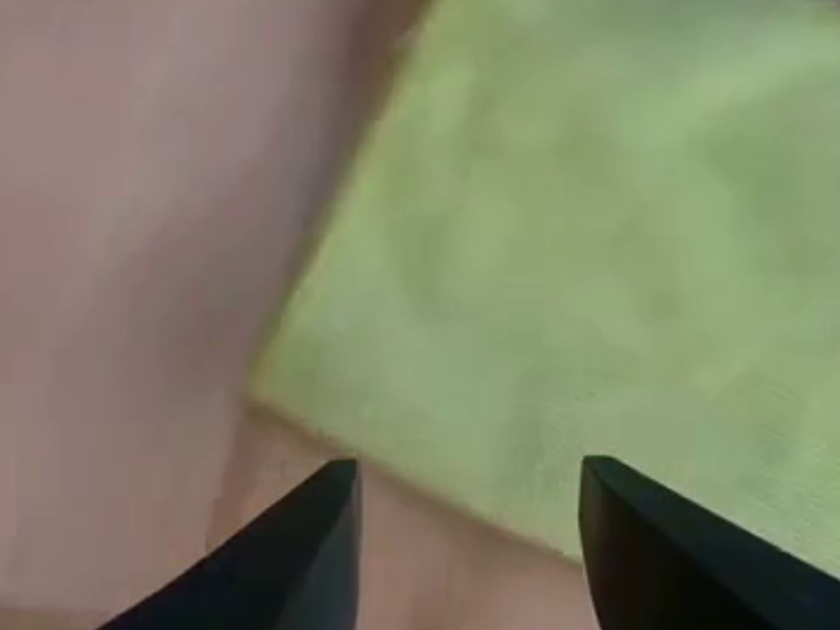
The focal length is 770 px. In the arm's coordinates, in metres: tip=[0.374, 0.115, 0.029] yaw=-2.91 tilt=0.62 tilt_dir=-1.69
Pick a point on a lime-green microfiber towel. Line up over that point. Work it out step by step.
Lime-green microfiber towel: pixel (701, 258)
Where the gripper would land: (407, 499)
Offset right in the picture ≈ 0.068 m
Offset up in the picture ≈ 0.055 m
Picture right, in the arm's axes = (cos(yaw), sin(yaw)) = (cos(-2.91), sin(-2.91)) = (-0.973, -0.230)
Picture up, in the arm's axes = (-sin(yaw), cos(yaw)) = (0.230, -0.973)
Move = offset right × picture right + offset up × picture up = 0.068 × (-0.973, -0.230) + 0.055 × (0.230, -0.973) = (-0.054, -0.069) m
Target = tip + move = (0.374, 0.115) + (-0.054, -0.069) = (0.320, 0.046) m
Length of the move = √((-0.054)² + (-0.069)²) = 0.088 m
Already lined up (within 0.02 m)? 0.088 ≥ 0.02, so no
